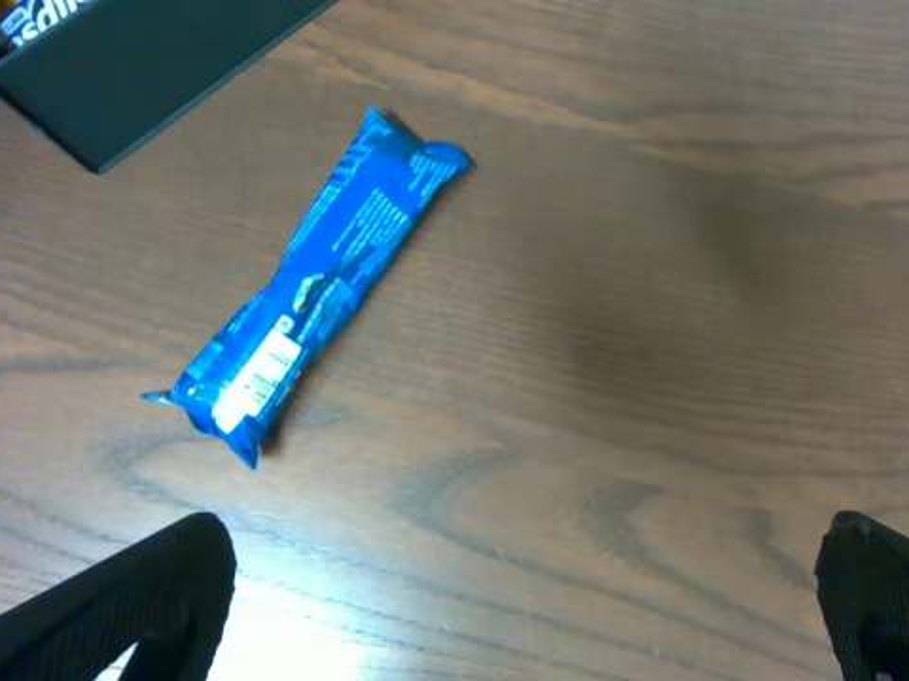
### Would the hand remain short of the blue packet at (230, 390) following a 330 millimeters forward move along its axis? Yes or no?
No.

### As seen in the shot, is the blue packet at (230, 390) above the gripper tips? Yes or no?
Yes.

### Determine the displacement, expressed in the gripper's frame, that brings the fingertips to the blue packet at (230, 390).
It's 5.0 inches left, 2.4 inches down and 6.3 inches forward.

